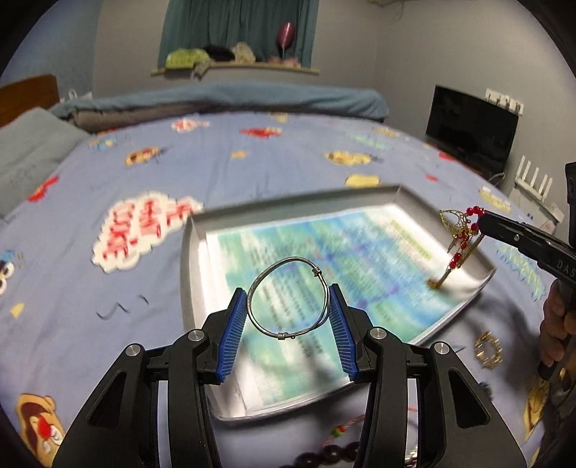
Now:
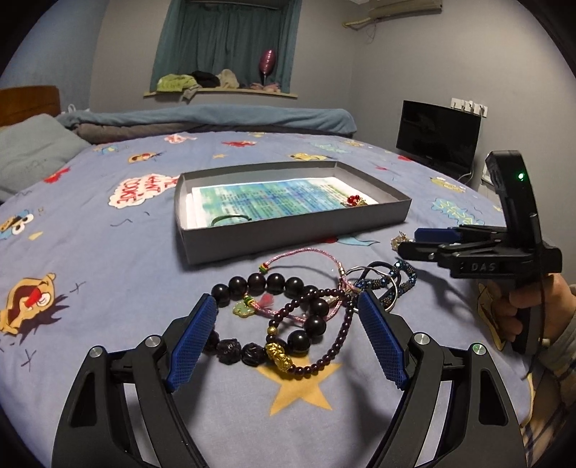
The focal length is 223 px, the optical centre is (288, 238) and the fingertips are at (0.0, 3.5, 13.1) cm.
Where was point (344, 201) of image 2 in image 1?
[417, 259]
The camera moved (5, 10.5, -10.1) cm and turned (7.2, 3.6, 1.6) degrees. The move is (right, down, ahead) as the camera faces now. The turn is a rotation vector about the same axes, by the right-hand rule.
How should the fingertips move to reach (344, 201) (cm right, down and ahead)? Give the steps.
Same point in image 1: (417, 259)
Lens distortion: large, but it mostly cancels out here
Corrected for the turn = (417, 259) rotated by (-7.2, -3.6, -1.6) degrees = (402, 283)
Disparity in y = 283 − 201 = 82 px
Pixels from centre = 283 − 238 = 45 px
Depth = (focal length × move down − pixels from centre × move ahead) / disparity = (223 × 10.5 − 45 × (-10.1)) / 82 = (2341.5 − (-454.5)) / 82 = 2796 / 82 = 34.1 cm
Right of the camera ≈ 8.9 cm
Down from the camera ≈ -5.7 cm
Offset = (right, down, depth) − fingertips = (8.9, -5.7, 34.1) − (0.0, 3.5, 13.1) = (8.9, -9.2, 21.0) cm
Between the fingers? no
